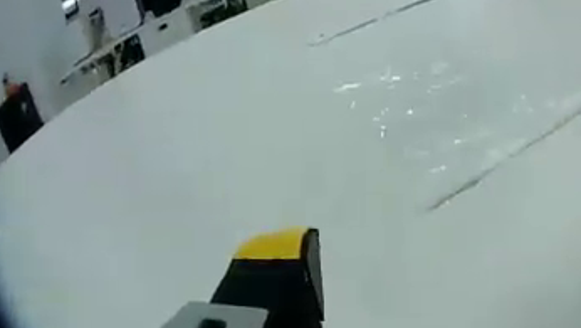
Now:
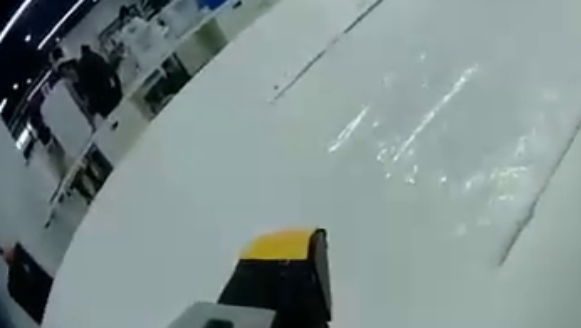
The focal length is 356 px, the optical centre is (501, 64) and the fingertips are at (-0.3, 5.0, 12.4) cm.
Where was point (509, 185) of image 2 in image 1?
[471, 155]
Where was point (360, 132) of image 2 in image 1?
[372, 86]
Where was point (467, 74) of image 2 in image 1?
[482, 67]
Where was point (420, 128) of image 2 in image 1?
[422, 96]
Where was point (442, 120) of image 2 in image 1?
[443, 94]
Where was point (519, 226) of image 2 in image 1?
[463, 186]
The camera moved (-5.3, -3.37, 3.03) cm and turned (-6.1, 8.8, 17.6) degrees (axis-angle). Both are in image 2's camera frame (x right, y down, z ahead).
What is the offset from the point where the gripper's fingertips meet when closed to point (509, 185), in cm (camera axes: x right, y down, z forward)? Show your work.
In image 1: (471, 155)
Lens distortion: small
Corrected for the turn = (471, 155) rotated by (6.1, -8.8, -17.6) degrees = (440, 130)
Disparity in x = 440 - 509 = -69 px
Pixels from centre = 440 - 501 = -61 px
Depth = (focal length × move right - pixels from centre × move ahead) / disparity = (356 × (-5.3) - (-61) × 3.03) / (-69) = (-1886.8 - (-184.83)) / (-69) = -1701.97 / (-69) = 24.7 cm
Right of the camera ≈ 0.6 cm
Down from the camera ≈ 8.7 cm
Offset = (right, down, depth) - fingertips = (0.6, 8.7, 24.7) - (-0.3, 5.0, 12.4) = (0.9, 3.7, 12.3) cm
Between the fingers? no
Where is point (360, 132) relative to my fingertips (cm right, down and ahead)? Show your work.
In image 1: (372, 86)
Lens distortion: too large to triangulate
Depth ≈ 34.5 cm
Right of the camera ≈ -14.7 cm
Down from the camera ≈ 7.0 cm
Offset = (right, down, depth) - fingertips = (-14.7, 7.0, 34.5) - (-0.3, 5.0, 12.4) = (-14.4, 2.0, 22.1) cm
Between the fingers? no
